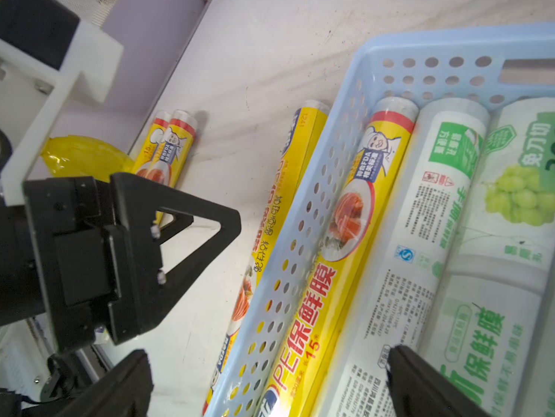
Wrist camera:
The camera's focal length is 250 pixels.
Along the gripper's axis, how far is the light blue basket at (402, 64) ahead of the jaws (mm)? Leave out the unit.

162

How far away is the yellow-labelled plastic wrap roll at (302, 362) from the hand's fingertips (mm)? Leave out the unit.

105

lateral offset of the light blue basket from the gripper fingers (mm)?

right by 103

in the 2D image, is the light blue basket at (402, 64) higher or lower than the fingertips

higher

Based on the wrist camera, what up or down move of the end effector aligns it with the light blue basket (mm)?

up by 100

